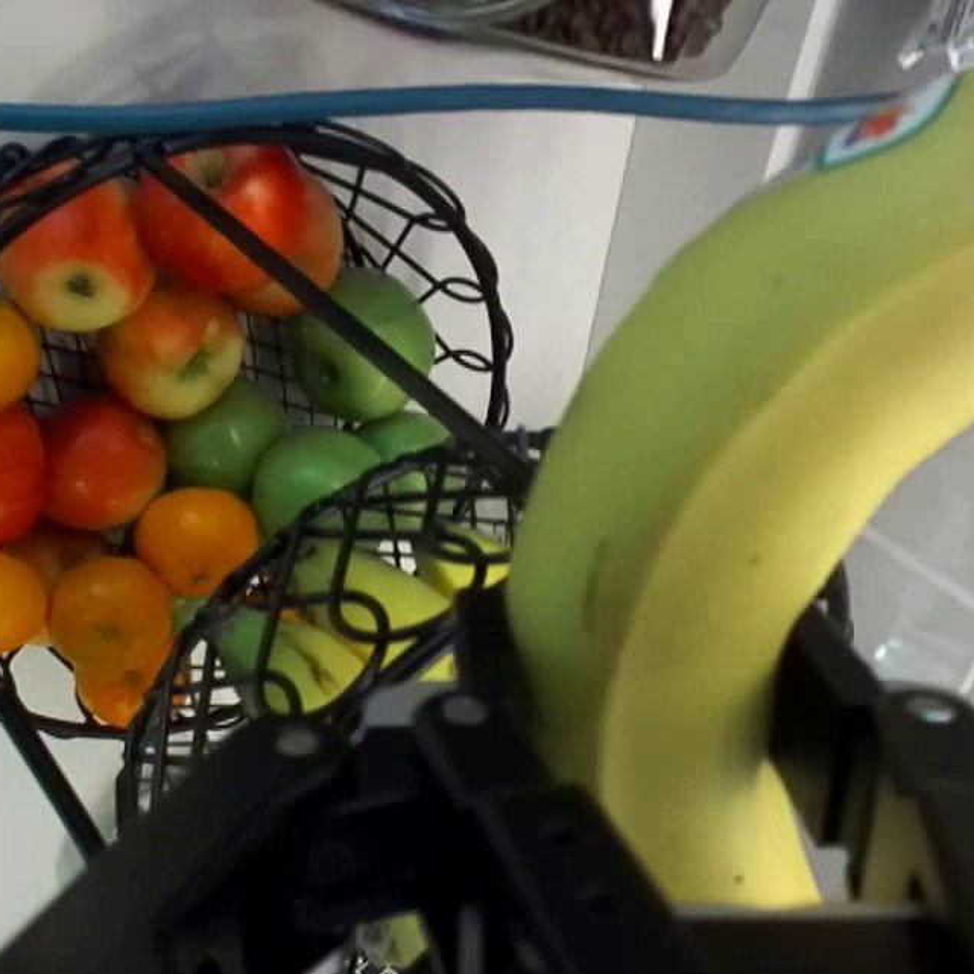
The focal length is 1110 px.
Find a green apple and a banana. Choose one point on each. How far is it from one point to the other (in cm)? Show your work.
Green apple: pixel (216, 442), depth ≈ 52.2 cm
Banana: pixel (312, 658), depth ≈ 26.6 cm
Offset across the image ≈ 10.4 cm
Depth offset = 52.2 - 26.6 = 25.6 cm
Straight-line distance = sqrt(offset across the image^2 + depth offset^2) = sqrt(10.4^2 + 25.6^2) = 27.6 cm
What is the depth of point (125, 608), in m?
0.49
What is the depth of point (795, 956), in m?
0.09
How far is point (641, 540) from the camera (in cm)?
13.2
